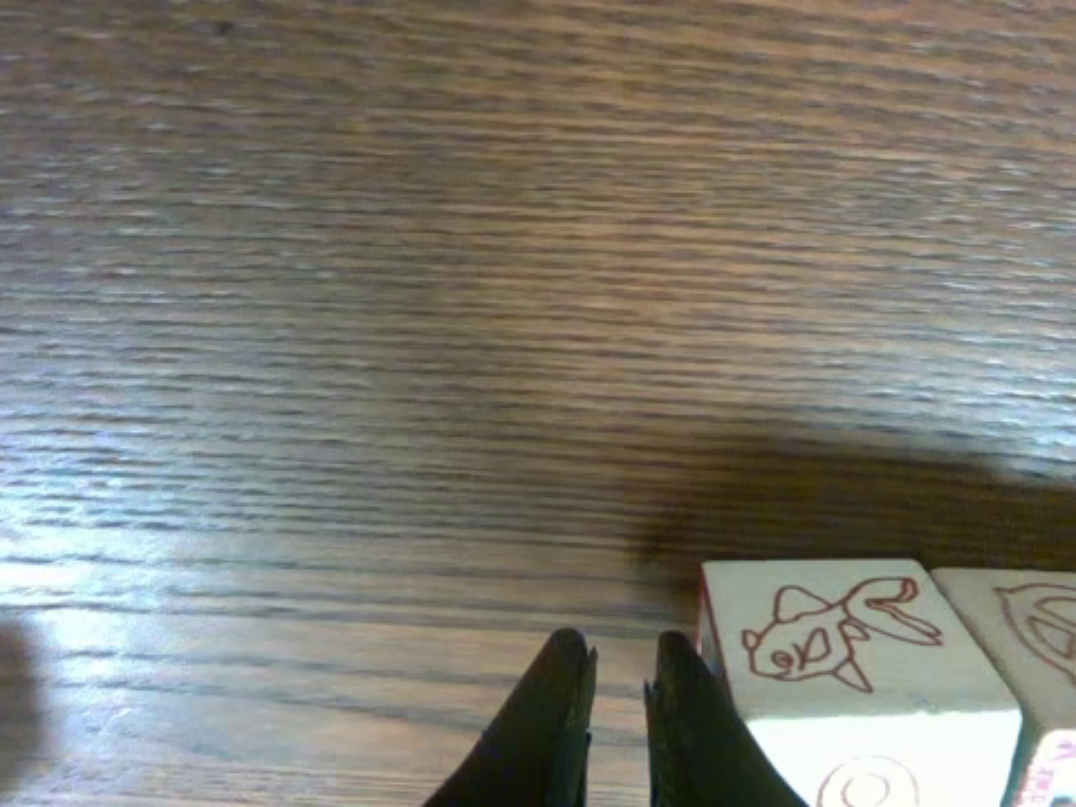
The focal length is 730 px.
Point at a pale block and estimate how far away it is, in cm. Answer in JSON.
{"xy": [875, 702], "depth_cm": 7.7}
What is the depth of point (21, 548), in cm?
10.0
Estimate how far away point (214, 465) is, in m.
0.096
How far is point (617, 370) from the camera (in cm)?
9.2
